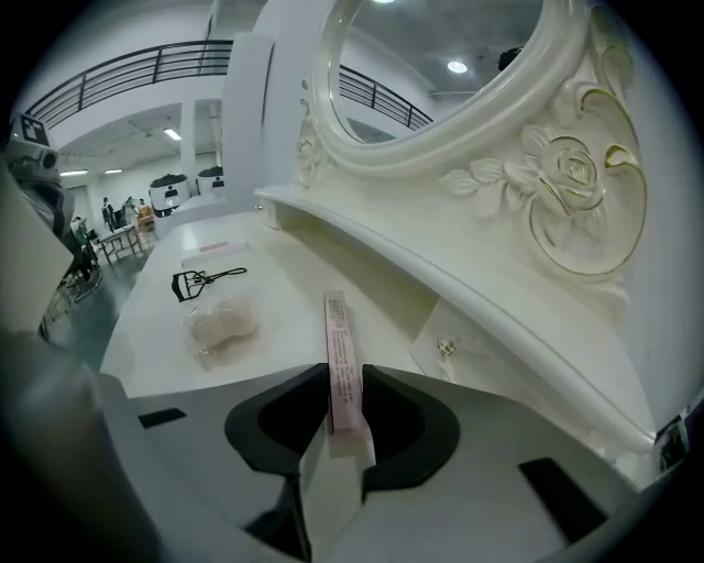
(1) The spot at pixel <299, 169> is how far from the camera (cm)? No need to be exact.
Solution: 42
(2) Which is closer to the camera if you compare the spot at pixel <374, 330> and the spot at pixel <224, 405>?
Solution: spot at pixel <224, 405>
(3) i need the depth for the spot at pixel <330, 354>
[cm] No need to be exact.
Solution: 12
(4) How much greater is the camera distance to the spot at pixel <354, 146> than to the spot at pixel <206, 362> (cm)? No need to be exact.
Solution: 14
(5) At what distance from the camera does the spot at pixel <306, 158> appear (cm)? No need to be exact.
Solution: 37
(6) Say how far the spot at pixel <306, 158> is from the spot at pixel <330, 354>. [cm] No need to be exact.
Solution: 46
